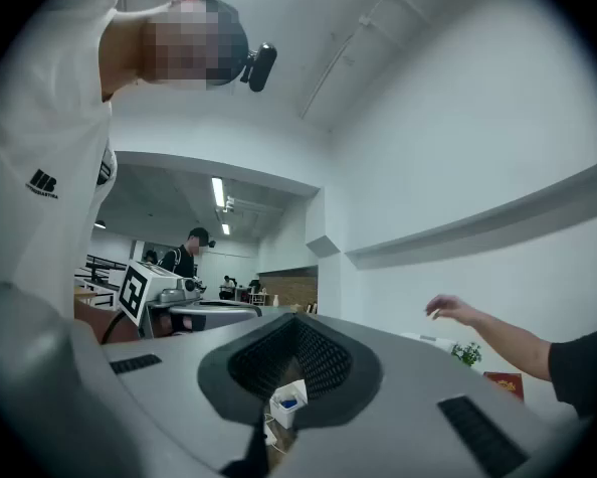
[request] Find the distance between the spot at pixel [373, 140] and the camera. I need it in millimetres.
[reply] 1104 mm
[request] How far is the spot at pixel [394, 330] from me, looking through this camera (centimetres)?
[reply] 89.1 cm
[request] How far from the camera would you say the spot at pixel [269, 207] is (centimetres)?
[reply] 335.0 cm
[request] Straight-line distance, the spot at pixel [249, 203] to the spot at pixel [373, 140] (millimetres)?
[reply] 2751 mm
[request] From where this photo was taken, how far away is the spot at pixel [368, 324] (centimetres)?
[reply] 112.6 cm
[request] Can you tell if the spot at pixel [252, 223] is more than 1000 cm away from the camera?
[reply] nope
